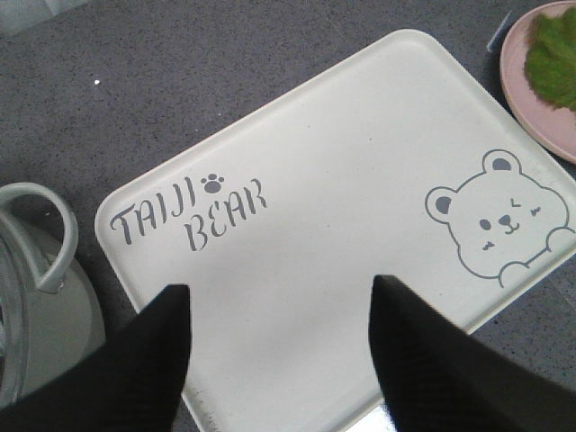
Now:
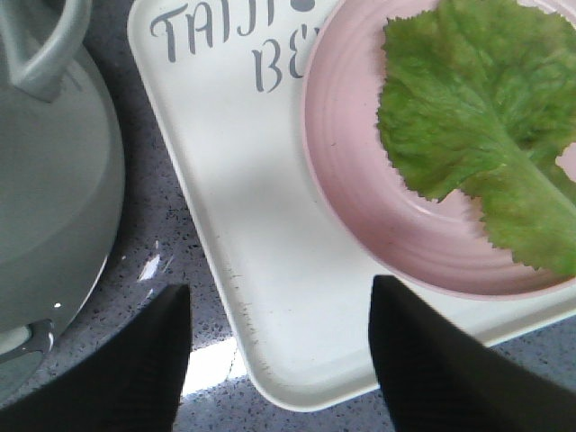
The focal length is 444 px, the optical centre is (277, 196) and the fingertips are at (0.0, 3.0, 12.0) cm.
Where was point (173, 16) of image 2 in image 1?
[125, 213]
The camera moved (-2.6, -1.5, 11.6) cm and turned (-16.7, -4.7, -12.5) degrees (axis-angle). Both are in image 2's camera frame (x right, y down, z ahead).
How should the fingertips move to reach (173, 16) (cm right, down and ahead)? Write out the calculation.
Match in image 1: (125, 213)
Lens distortion: small
With the camera's turn undone = (125, 213) rotated by (16.7, 4.7, 12.5) degrees = (173, 53)
Shift in y = 53 − 16 = 37 px
Pixels from centre = 53 − 196 = -143 px
Depth = (focal length × move down − pixels from centre × move ahead) / shift = (444 × (-1.5) − (-143) × 11.6) / 37 = (-666 − (-1658.8)) / 37 = 992.8 / 37 = 26.8 cm
Right of the camera = (x − centre x) × depth / focal length = (173 − 277) × 26.8 / 444 = -6.3 cm
Down from the camera = (y − centre y) × depth / focal length = (16 − 196) × 26.8 / 444 = -10.9 cm
From the fingertips = (right, down, depth) − fingertips = (-6.3, -10.9, 26.8) − (0.0, 3.0, 12.0) = (-6.3, -13.9, 14.8) cm
Between the fingers? no
